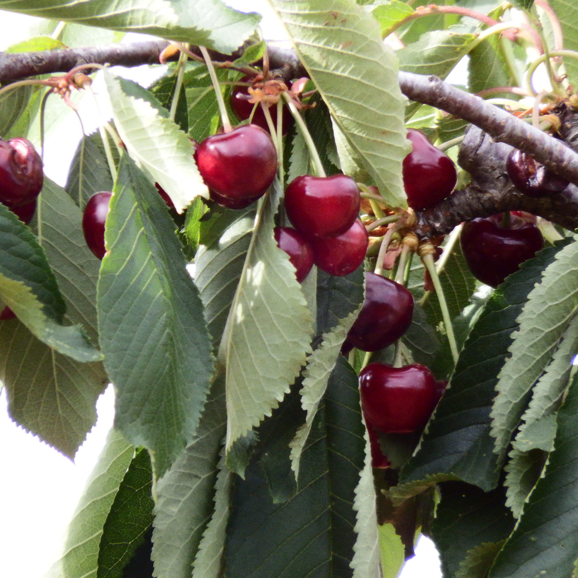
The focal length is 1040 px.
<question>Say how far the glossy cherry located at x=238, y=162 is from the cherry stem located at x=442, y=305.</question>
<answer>118 millimetres</answer>
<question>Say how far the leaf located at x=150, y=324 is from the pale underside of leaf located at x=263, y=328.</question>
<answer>37 millimetres</answer>
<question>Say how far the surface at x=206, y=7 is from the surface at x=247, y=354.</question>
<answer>97 millimetres</answer>
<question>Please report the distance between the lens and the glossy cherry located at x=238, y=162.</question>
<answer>286 millimetres</answer>
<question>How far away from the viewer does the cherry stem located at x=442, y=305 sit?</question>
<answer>372 millimetres</answer>
